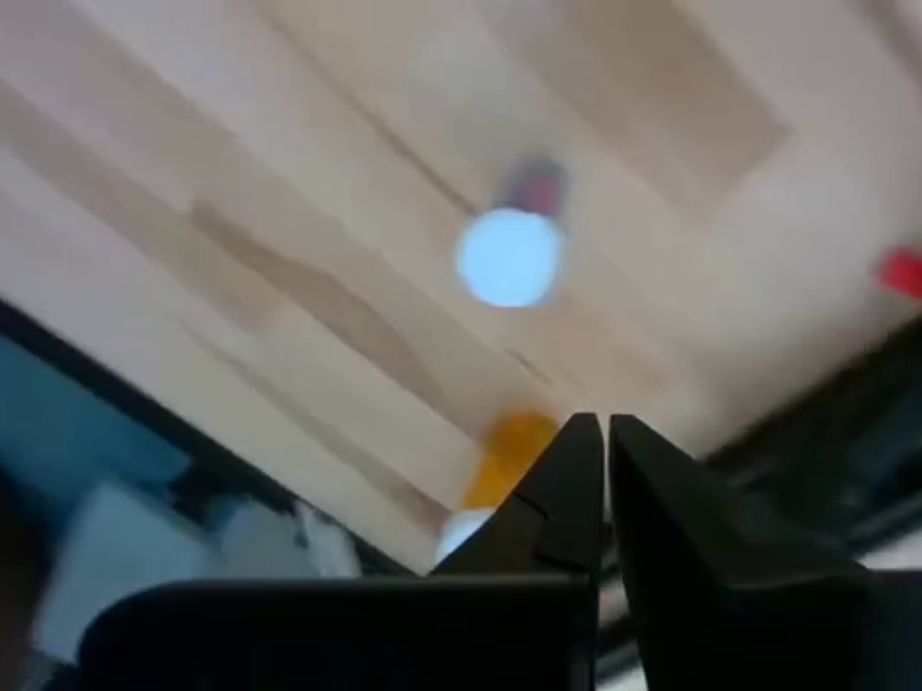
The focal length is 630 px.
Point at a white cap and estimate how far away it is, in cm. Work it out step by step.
Pixel: (509, 250)
Opposite edges: (460, 247), (559, 269)
Span in the image = √((559 − 460)² + (269 − 247)²) = 101 px
Actual span ≈ 2.7 cm
Depth = focal length × actual span ÷ span in the image = 630 × 2.7 ÷ 101 = 16.8 cm
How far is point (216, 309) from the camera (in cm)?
26.4
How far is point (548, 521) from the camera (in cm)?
6.8
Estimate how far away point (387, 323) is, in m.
0.255
